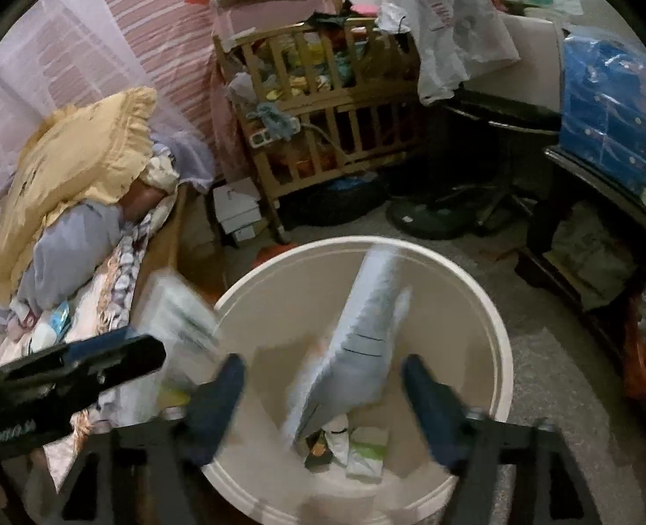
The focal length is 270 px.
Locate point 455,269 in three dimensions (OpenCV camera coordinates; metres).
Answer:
(0.117, 0.004, 0.220)

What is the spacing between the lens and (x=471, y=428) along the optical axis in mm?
62

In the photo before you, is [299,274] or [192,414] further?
[299,274]

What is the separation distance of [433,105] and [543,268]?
0.63 m

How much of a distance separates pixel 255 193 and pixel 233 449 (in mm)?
1045

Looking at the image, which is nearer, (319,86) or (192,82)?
(319,86)

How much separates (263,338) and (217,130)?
1.34 m

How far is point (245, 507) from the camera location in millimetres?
111

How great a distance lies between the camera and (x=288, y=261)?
282 mm

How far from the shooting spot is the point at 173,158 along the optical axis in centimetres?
55.0

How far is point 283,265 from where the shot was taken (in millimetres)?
282

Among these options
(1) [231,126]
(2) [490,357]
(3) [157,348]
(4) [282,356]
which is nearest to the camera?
(3) [157,348]

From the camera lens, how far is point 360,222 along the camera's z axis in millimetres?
1117

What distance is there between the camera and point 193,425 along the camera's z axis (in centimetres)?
6.5

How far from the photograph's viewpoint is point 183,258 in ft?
1.31

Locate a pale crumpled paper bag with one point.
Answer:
(361, 333)

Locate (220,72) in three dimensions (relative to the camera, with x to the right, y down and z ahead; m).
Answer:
(-0.527, -1.015, 1.090)

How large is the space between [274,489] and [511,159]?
1169mm
